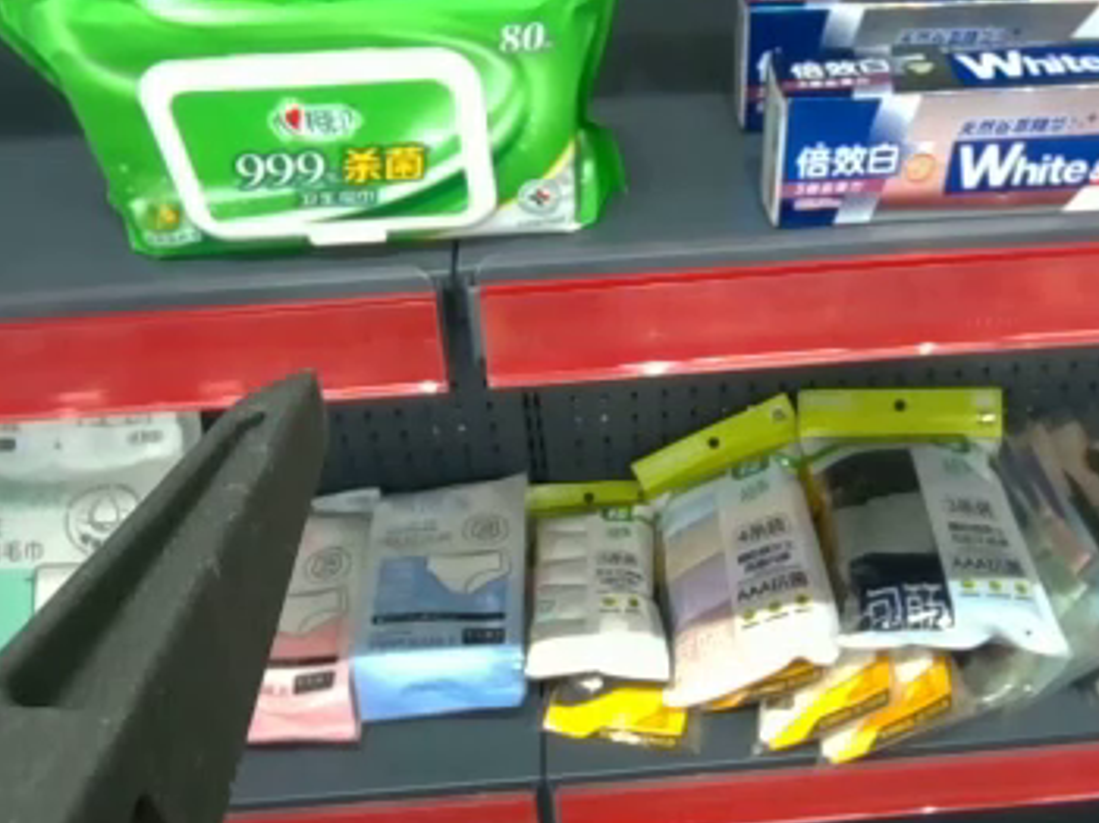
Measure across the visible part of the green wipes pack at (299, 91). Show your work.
True size: about 18.2 cm
Endpoints: (72, 103), (592, 77)
Size in the image = sqrt((592 - 72)^2 + (103 - 77)^2) = 521 px
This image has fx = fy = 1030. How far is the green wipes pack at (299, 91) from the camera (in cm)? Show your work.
Distance from the camera = focal length * true size / size in the image = 1030 * 18.2 / 521 = 36.0 cm
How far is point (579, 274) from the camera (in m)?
0.397
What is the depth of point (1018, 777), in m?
0.688
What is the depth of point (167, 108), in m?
0.355
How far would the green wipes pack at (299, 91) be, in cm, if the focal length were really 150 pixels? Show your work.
Distance from the camera = focal length * true size / size in the image = 150 * 18.2 / 521 = 5.2 cm
